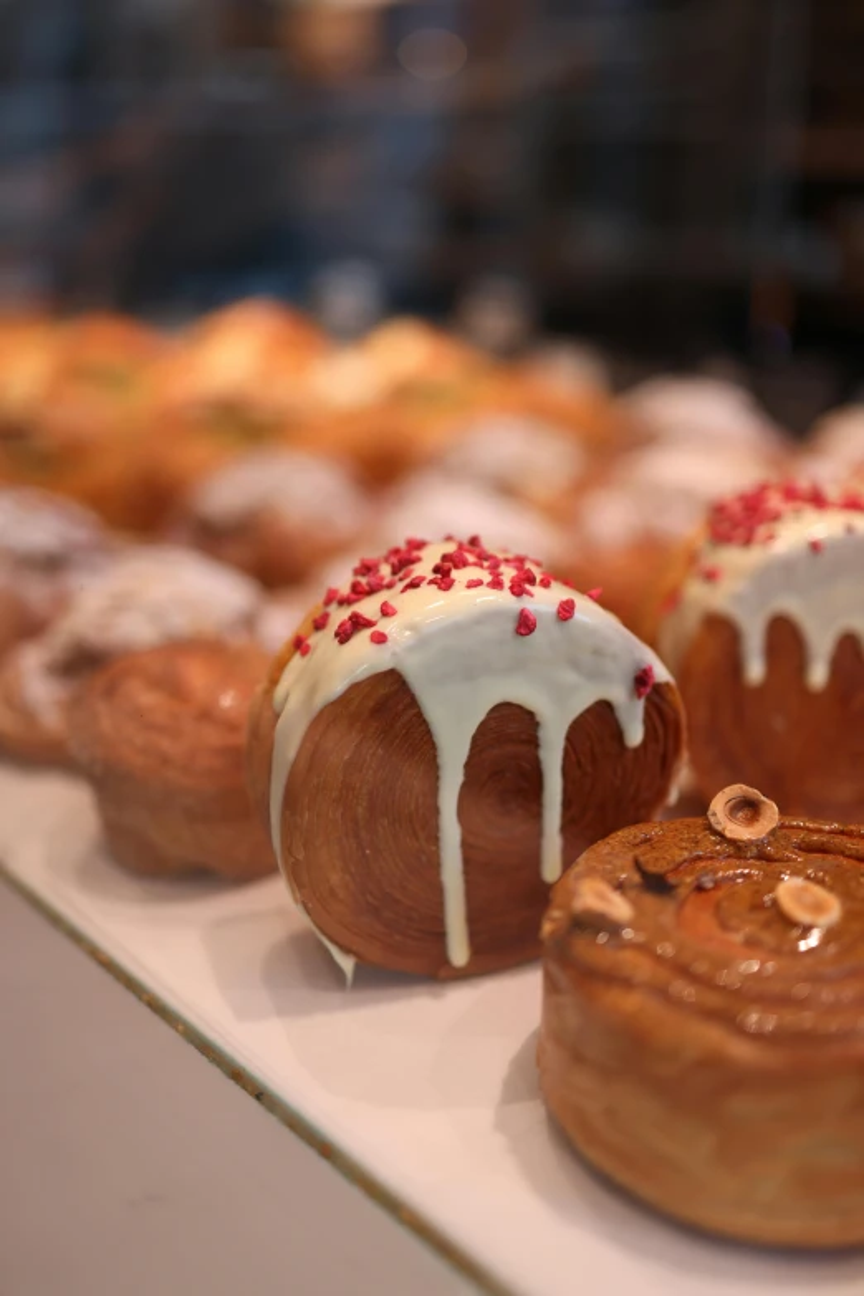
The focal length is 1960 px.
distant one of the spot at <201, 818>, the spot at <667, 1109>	the spot at <201, 818>
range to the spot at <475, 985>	0.47 m
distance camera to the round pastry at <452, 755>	0.45 m
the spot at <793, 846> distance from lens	0.42 m
